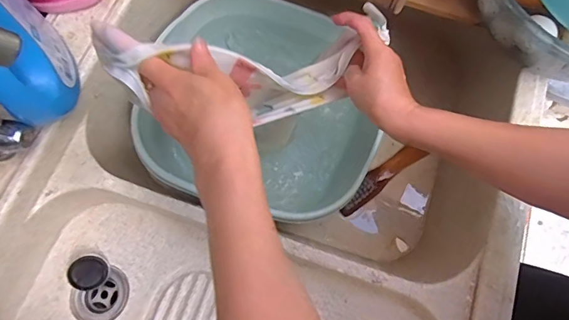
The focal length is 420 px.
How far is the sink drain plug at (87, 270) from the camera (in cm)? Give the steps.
Opposite edges: (66, 273), (108, 273)
Physical size ≈ 5.1 cm
Apparent size = 108 − 66 = 42 px
Distance = focal length × physical size / apparent size = 420 × 5.1 / 42 = 51.0 cm
